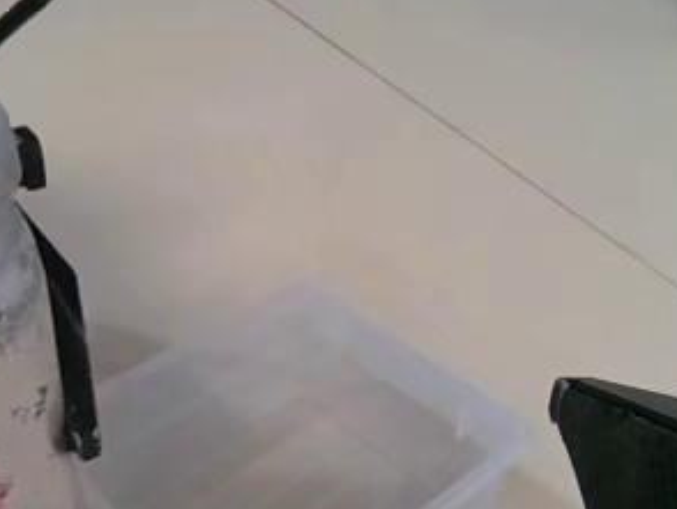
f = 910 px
Input: Distance from camera to pixel (675, 291): does it exceed 20 centimetres? Write 1 for yes and 0 for no.
Output: 1
Input: How much greater is the camera distance to pixel (424, 93) than to pixel (217, 413)?
Output: 21.0 centimetres
Input: Need to know if pixel (47, 342) is further from the camera than pixel (401, 376). Write 1 for yes and 0 for no.
Output: 0
Input: How much depth separates pixel (360, 470) from pixel (293, 35)?
Output: 29.2 centimetres
Input: Distance, pixel (217, 413) to pixel (424, 93)?
Output: 27.1 centimetres
Input: Estimate how far pixel (47, 342) lies from pixel (401, 376) in the physical scene.
Output: 21.1 centimetres
Input: How distant is pixel (360, 470) from pixel (293, 35)?
Output: 36.2 centimetres
